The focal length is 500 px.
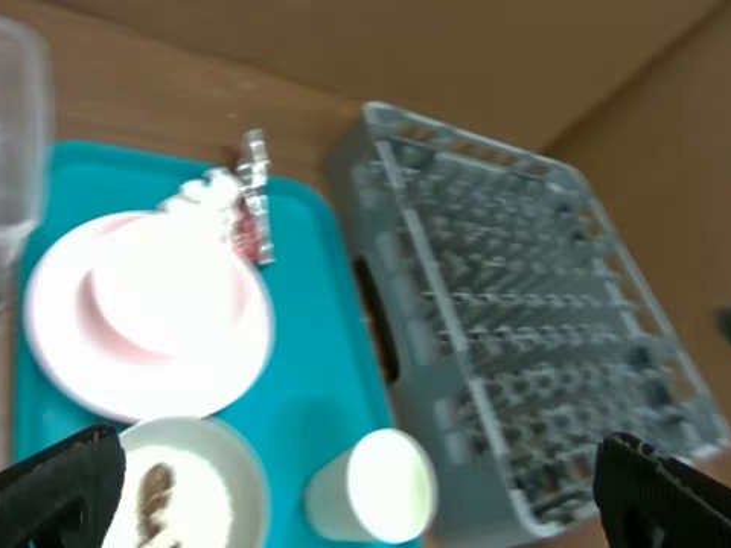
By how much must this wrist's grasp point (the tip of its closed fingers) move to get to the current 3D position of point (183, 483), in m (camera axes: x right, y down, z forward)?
(-0.126, 0.114, 0.250)

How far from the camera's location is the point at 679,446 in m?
0.667

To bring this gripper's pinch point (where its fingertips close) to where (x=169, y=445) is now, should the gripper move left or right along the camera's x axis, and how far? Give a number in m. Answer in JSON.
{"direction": "left", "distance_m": 0.138}

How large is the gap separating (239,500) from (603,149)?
959 millimetres

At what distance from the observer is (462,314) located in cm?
60.5

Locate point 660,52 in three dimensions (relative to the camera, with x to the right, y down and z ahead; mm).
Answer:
(538, -404, 900)

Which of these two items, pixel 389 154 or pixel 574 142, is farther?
pixel 574 142

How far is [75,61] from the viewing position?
1.632 ft

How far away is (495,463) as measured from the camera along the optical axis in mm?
420

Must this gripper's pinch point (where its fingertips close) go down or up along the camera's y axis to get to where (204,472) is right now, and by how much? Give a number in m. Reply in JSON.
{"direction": "down", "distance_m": 0.110}

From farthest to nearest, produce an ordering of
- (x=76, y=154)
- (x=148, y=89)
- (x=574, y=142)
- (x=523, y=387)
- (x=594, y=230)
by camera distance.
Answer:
(x=574, y=142) → (x=594, y=230) → (x=523, y=387) → (x=148, y=89) → (x=76, y=154)

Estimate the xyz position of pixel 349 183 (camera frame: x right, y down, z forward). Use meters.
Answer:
(-0.019, -0.108, 0.594)

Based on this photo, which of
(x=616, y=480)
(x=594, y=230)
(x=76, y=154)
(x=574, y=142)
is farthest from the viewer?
(x=574, y=142)

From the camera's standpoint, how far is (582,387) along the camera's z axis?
0.671m

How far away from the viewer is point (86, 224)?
0.392 meters

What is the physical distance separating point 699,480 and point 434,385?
0.412 meters

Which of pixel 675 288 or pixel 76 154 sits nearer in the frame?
pixel 76 154

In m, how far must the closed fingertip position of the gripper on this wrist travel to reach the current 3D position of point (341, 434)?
0.379

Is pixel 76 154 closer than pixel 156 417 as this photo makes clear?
No

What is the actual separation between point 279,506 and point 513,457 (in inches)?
11.09

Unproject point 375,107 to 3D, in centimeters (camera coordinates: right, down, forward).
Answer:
(1.2, -19.9, 59.1)

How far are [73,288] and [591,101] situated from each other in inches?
37.59

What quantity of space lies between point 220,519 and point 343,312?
241 mm

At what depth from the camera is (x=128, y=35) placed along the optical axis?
55.8 centimetres

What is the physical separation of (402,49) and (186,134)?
0.350 m

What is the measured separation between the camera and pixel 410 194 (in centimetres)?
67.6

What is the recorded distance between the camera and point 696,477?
0.073 meters
